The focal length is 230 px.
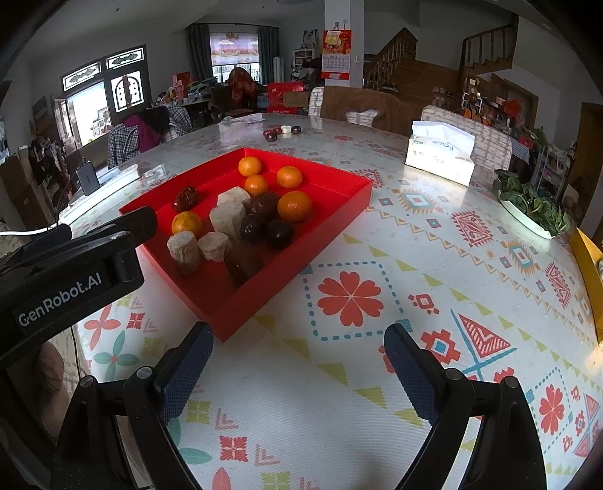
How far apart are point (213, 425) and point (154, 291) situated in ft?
0.438

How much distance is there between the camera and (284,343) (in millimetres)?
154

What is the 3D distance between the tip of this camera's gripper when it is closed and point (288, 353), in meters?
0.034

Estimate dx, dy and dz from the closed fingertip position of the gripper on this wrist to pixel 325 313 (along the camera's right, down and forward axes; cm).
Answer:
(2.0, 0.4, 4.3)

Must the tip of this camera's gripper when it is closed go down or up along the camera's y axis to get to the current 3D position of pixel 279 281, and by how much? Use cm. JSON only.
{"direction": "up", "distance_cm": 2.0}

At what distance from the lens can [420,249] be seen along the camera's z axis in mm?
221

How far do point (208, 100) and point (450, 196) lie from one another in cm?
374.2

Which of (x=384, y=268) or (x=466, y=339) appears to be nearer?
(x=466, y=339)

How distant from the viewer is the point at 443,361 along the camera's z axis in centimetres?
13.5

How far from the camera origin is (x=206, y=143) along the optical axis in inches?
21.30

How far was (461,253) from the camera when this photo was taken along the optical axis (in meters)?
0.217

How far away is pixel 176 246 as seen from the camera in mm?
179

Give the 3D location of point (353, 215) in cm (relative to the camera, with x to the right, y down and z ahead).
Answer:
(6.1, -5.0, 24.7)

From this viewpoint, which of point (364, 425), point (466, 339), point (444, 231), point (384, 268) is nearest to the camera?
point (364, 425)

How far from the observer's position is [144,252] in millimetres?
199

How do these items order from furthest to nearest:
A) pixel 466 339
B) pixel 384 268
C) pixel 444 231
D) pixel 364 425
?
pixel 444 231 → pixel 384 268 → pixel 466 339 → pixel 364 425

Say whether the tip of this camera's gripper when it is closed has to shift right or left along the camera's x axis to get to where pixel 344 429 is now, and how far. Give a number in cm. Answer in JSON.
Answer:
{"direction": "right", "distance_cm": 2.7}

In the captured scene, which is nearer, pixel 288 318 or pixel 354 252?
pixel 288 318

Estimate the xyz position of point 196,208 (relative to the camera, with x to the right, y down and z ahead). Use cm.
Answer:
(-13.4, -6.9, 27.9)

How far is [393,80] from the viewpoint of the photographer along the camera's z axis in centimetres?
272.1

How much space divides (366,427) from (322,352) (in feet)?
0.199

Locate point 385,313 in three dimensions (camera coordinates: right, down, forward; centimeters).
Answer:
(6.8, 4.2, 16.9)

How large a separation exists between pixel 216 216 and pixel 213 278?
0.062 meters

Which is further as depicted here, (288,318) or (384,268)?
(384,268)

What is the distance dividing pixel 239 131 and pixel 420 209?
1.878 feet

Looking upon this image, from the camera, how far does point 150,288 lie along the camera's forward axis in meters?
0.188
